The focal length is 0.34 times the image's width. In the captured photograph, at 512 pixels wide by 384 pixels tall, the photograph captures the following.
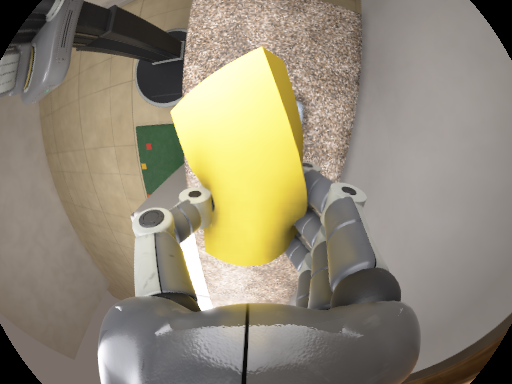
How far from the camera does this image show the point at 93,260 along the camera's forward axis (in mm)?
2617

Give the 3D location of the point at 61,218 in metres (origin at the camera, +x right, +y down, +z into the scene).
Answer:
(-3.831, 0.522, 1.813)

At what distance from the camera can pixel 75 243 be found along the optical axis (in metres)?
2.144

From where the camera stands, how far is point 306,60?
1.034 ft

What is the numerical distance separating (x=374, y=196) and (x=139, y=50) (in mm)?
1120

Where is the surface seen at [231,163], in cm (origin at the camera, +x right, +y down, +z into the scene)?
(-1.5, -1.7, 10.2)

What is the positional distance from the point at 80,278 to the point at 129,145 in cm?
368.6

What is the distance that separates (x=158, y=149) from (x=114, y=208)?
122.9 cm

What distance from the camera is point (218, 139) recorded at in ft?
0.334

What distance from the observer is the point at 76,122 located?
1.179 meters

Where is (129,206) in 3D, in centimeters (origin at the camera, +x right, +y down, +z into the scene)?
(-154.9, 17.8, 172.7)

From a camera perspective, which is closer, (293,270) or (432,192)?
(432,192)

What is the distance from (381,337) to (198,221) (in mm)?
120

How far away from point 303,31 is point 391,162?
1.168 ft

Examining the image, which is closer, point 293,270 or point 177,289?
point 177,289

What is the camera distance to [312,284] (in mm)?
79

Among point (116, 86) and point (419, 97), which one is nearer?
point (419, 97)

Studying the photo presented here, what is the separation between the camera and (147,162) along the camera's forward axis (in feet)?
4.705

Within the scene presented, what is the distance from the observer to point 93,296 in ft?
7.673

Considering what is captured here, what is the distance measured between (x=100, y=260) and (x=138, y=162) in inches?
122.45

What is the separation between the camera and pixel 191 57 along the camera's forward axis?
314mm

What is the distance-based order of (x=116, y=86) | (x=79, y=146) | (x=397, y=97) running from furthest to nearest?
1. (x=79, y=146)
2. (x=116, y=86)
3. (x=397, y=97)

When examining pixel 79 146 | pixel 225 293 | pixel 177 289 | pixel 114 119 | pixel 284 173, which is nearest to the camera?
pixel 177 289
